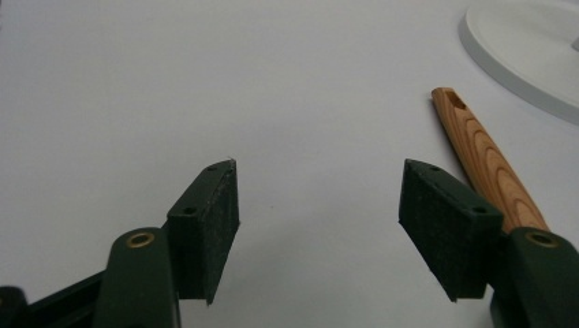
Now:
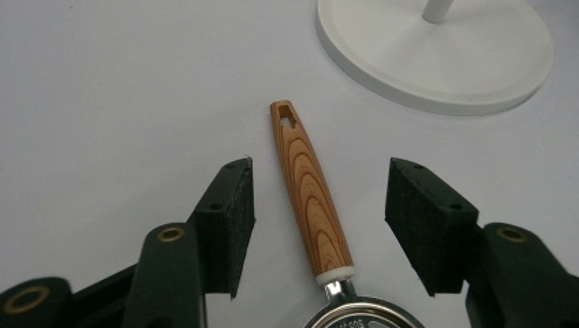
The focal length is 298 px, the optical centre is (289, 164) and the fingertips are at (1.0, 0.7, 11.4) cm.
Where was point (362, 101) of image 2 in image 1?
[516, 106]
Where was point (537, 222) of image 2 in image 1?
out of view
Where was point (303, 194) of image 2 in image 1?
[490, 165]
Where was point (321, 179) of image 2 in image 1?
[503, 157]
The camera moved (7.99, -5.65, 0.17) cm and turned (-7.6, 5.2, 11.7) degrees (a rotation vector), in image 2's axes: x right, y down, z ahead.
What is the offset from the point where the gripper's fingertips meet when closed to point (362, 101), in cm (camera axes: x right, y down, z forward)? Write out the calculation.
Match in image 1: (516, 106)
Lens distortion: small
With the camera's turn undone = (516, 106) rotated by (7.6, -5.2, -11.7) degrees = (465, 27)
Parallax in x = 465 - 362 = 103 px
Pixels from centre = 465 - 289 = 176 px
Depth = (focal length * move right - pixels from centre * move ahead) / parallax = (298 * 7.99 - 176 * 0.17) / 103 = (2381.02 - 29.92) / 103 = 2351.1 / 103 = 22.8 cm
Right of the camera = (x - centre x) * depth / focal length = (362 - 289) * 22.8 / 298 = 5.6 cm
Down from the camera = (y - centre y) * depth / focal length = (101 - 164) * 22.8 / 298 = -4.8 cm
From the fingertips = (right, down, depth) - fingertips = (5.6, -4.8, 22.8) - (1.0, 0.7, 11.4) = (4.6, -5.5, 11.4) cm
Between the fingers? no
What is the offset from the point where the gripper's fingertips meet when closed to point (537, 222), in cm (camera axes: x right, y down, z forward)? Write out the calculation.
Match in image 1: out of view, so can't triangulate
Depth by eye: about 17.9 cm
Right of the camera: about 15.1 cm
Down from the camera: about 3.5 cm
From the fingertips = (right, down, depth) - fingertips = (15.1, 3.5, 17.9) - (1.0, 0.7, 11.4) = (14.1, 2.8, 6.5) cm
Between the fingers? no
